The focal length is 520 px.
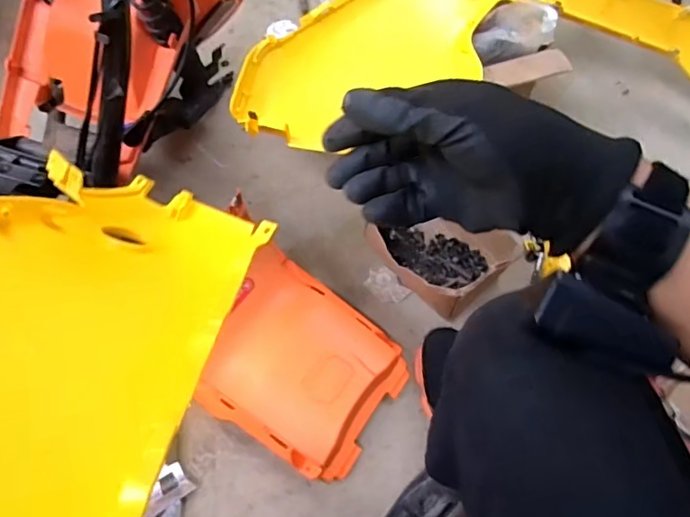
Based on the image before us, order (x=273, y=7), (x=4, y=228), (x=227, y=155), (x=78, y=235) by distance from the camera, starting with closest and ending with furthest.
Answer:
(x=4, y=228)
(x=78, y=235)
(x=227, y=155)
(x=273, y=7)

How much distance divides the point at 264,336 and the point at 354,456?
0.20m

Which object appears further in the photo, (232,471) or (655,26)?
(655,26)

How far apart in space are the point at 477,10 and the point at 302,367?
1.994ft

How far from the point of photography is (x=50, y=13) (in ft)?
2.45

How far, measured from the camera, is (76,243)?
1.280 feet

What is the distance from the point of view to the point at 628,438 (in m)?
0.27

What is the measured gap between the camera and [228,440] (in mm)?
721

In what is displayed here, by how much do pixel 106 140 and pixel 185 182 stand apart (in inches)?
9.92

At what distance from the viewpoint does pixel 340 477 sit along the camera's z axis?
69.1 centimetres

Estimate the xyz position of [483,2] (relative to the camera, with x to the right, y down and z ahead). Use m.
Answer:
(0.224, -0.413, 0.810)

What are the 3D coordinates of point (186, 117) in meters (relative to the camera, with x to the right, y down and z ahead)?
(-0.253, -0.225, 0.822)

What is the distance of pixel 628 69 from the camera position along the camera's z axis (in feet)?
3.46

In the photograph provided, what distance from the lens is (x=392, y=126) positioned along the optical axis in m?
0.27

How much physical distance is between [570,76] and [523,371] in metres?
0.97

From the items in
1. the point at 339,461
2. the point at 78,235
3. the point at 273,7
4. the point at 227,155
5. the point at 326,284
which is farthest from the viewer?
the point at 273,7

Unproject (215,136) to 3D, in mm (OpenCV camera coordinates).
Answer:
(-231, -218, 921)

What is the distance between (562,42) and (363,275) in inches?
26.02

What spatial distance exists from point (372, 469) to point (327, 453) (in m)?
0.08

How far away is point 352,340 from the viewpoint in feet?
2.45

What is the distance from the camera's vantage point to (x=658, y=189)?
0.810 feet

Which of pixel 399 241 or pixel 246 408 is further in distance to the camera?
pixel 399 241

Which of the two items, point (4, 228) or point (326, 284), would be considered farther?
point (326, 284)
